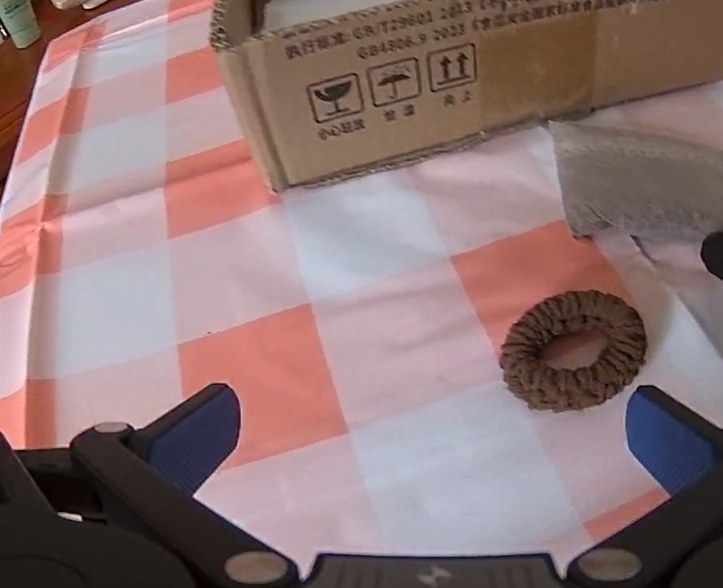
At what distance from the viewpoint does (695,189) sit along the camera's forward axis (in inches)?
8.41

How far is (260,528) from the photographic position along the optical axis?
181 millimetres

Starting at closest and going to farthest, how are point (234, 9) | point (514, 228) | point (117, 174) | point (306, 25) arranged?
point (306, 25) < point (514, 228) < point (234, 9) < point (117, 174)

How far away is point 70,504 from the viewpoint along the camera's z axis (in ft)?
0.299

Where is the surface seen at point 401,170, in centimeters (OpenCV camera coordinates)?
(1.7, -5.4, 26.3)

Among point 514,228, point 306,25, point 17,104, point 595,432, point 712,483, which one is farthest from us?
point 17,104

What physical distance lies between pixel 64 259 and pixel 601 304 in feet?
0.766

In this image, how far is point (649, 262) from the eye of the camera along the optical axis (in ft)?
0.694

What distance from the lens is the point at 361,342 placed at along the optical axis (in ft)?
0.710

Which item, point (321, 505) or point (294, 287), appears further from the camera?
point (294, 287)

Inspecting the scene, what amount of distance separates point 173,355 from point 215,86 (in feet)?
0.591

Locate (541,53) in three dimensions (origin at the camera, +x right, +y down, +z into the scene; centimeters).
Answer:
(7.4, -10.0, 22.9)

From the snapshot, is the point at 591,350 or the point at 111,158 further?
the point at 111,158

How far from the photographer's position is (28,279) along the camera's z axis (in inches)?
10.12

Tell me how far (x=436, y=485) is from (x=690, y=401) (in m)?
0.087

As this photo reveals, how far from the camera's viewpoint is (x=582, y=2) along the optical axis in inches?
8.36

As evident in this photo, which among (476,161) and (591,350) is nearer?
(591,350)

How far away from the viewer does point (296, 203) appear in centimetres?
26.2

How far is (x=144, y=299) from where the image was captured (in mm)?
243

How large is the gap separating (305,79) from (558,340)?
0.133 m

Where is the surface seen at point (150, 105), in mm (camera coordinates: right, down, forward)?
(-128, -109, 331)

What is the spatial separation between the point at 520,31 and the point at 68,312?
22.4 cm

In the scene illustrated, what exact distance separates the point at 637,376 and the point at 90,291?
22.3 cm
